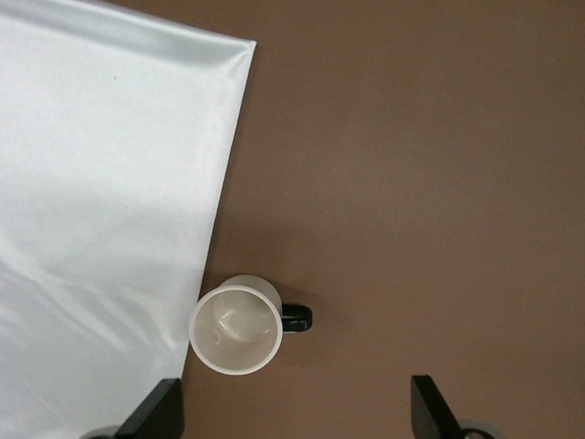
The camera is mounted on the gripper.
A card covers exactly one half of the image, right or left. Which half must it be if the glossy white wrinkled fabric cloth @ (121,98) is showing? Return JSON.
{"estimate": "right"}
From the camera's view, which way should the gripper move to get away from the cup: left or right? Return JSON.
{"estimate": "right"}
